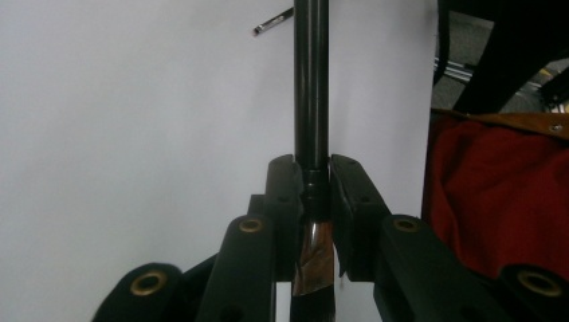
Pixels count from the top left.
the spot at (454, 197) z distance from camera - 10 inches
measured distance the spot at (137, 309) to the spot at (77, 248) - 6 inches
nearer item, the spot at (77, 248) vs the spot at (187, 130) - The spot at (77, 248)
